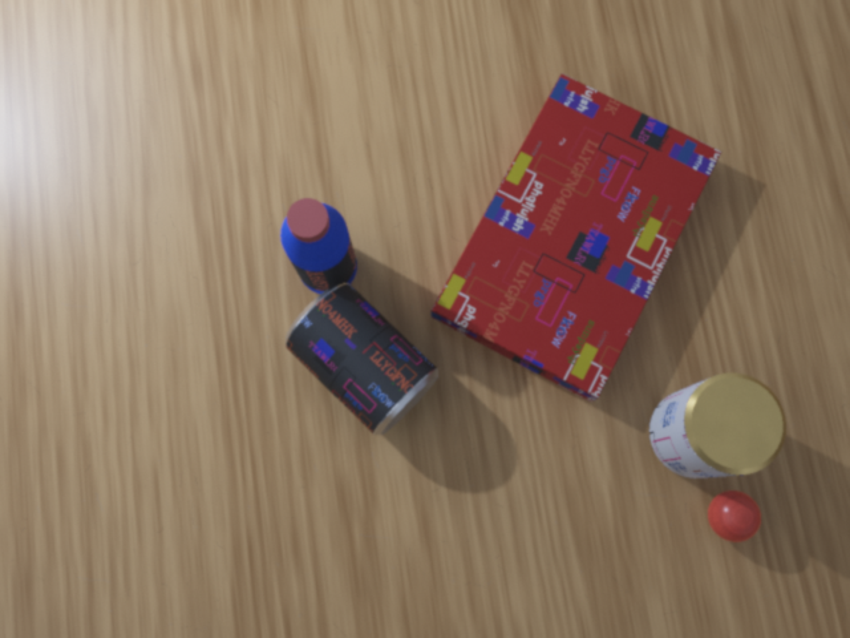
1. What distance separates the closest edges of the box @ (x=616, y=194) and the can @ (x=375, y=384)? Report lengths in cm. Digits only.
3.2
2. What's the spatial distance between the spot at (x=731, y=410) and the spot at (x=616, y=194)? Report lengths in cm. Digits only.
21.3
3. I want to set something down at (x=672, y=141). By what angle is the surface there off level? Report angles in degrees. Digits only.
0
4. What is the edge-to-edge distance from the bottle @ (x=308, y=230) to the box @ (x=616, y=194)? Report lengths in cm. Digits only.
7.6
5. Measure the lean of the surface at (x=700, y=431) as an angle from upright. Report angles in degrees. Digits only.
89
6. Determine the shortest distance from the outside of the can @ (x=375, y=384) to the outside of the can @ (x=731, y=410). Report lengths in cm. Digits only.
18.2
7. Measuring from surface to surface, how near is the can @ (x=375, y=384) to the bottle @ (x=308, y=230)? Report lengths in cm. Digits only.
0.5
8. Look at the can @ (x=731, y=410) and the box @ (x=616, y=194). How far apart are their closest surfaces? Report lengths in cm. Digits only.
5.0
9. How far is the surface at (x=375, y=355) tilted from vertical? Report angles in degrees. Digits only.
79
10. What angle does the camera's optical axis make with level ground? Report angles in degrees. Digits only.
78
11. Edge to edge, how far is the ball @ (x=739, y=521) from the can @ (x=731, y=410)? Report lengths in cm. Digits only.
1.4
